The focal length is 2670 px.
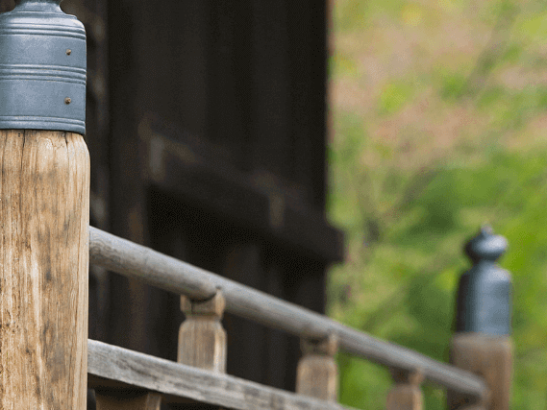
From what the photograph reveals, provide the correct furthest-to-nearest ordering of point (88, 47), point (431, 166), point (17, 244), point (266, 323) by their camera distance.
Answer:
point (431, 166), point (88, 47), point (266, 323), point (17, 244)

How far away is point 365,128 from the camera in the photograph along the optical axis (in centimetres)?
2881

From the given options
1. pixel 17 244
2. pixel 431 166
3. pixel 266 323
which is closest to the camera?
pixel 17 244

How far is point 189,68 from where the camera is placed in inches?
578

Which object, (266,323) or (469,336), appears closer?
(266,323)

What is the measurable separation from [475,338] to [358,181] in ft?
49.3

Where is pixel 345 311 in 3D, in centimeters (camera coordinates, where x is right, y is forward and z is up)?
(79, 2909, -116)

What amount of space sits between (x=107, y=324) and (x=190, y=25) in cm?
244

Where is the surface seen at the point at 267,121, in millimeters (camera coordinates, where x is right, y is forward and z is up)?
(-37, 17091, 535)

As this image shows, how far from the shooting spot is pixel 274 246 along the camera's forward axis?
17222 millimetres

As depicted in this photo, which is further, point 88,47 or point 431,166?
point 431,166

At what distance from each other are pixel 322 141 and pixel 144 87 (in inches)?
240

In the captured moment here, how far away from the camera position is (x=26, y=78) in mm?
6423

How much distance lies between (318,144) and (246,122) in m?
3.08

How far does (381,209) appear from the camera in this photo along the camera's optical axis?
29.3 meters

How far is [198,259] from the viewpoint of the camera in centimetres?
1493

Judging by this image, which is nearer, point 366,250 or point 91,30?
point 91,30

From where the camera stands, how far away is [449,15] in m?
28.5

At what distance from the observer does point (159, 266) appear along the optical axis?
7731 millimetres

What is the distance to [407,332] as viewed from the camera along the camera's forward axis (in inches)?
1199

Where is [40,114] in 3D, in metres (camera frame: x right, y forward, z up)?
(-0.55, 6.38, 0.22)

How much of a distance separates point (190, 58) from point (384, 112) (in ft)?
47.5

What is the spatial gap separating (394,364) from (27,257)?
5.64 metres
